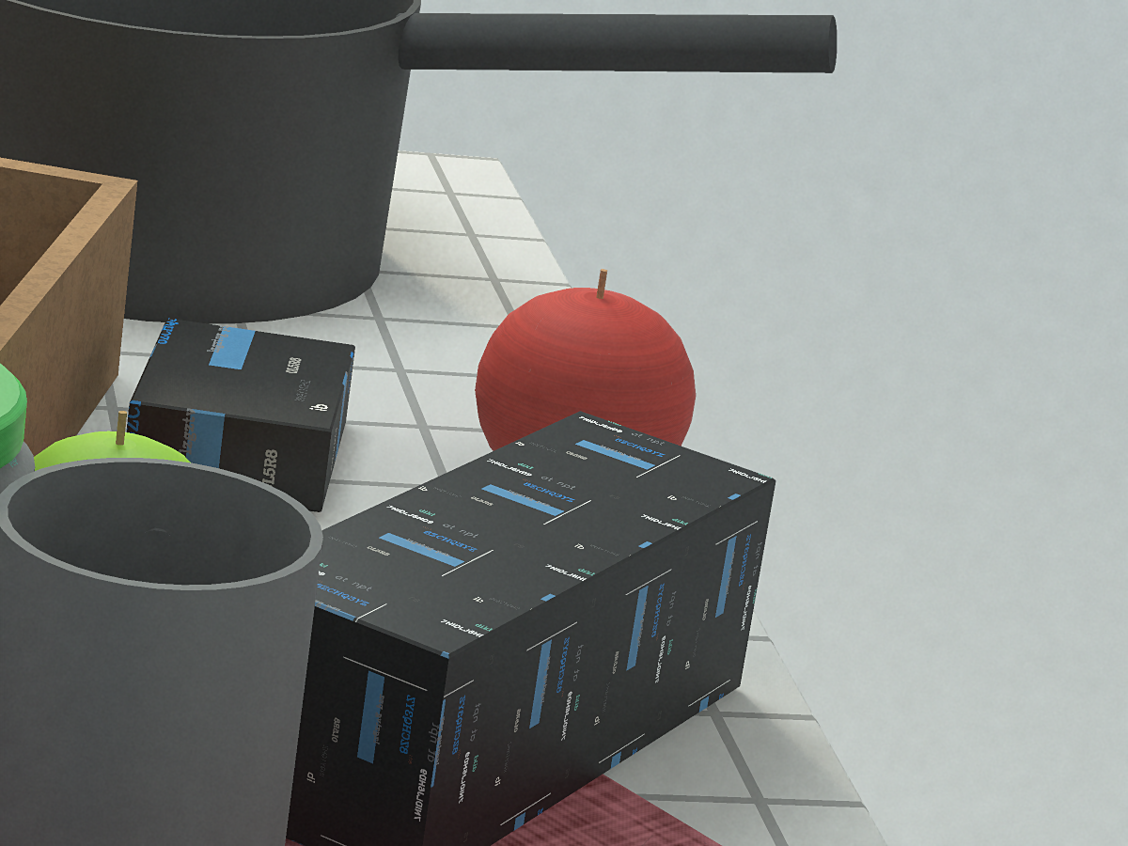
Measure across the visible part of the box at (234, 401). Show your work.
Real span ≈ 7.1 cm
Opposite edges: (141, 376), (342, 431)
Span in pixels = √((342 − 141)² + (431 − 376)²) = 208 px
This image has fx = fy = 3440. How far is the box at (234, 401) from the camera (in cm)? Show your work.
Distance = focal length × real span ÷ span in pixels = 3440 × 7.1 ÷ 208 = 117.4 cm
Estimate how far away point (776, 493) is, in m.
2.959
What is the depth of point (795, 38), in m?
1.306
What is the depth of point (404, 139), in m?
3.793
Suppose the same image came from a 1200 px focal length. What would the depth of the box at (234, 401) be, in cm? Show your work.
Distance = focal length × real span ÷ span in pixels = 1200 × 7.1 ÷ 208 = 41.0 cm
